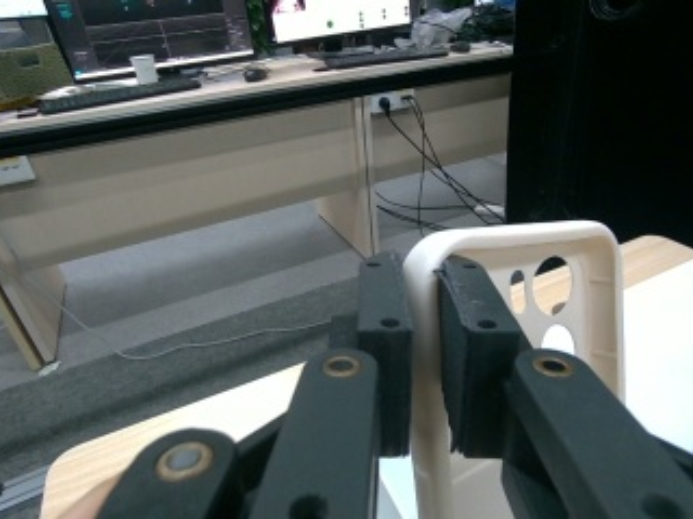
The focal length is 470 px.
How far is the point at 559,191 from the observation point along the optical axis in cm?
139.0

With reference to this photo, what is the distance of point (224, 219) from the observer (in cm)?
155.4

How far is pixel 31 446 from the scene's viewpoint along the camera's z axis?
49.59 inches

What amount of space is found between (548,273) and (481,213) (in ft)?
4.817

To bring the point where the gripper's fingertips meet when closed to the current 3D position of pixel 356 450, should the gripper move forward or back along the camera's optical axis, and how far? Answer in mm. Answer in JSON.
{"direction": "back", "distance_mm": 58}

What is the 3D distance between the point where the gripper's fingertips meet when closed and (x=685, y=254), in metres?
0.662

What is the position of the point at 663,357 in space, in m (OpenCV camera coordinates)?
(0.303, 0.094, 0.425)

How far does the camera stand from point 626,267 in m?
0.590

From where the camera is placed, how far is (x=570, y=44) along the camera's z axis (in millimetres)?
1192

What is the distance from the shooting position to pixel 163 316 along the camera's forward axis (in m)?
1.687

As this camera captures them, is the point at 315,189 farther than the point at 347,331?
Yes

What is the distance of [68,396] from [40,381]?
0.458ft

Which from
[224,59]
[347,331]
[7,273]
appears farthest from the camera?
[224,59]

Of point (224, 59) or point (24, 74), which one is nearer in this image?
point (24, 74)

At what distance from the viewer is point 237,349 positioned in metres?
1.498

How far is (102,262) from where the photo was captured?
6.823 feet

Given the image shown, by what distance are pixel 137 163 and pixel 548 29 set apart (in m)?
1.191

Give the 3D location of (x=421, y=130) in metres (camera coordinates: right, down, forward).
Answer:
(0.271, -0.463, 1.670)

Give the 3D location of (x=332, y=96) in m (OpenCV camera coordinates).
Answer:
(-0.029, -0.356, 1.024)

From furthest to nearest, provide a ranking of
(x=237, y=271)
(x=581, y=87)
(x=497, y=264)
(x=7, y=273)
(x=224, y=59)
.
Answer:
(x=237, y=271) > (x=224, y=59) > (x=7, y=273) > (x=581, y=87) > (x=497, y=264)

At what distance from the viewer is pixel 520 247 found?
13.5 centimetres

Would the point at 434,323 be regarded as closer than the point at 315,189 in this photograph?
Yes

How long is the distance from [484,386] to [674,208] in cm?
133.2

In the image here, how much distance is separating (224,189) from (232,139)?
161mm

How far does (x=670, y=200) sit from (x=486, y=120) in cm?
80.9

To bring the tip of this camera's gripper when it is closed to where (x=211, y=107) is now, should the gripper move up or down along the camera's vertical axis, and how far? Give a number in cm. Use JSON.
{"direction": "up", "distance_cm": 30.3}

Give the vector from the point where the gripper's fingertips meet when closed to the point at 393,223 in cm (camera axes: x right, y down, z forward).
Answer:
(18.8, -16.2, 191.5)
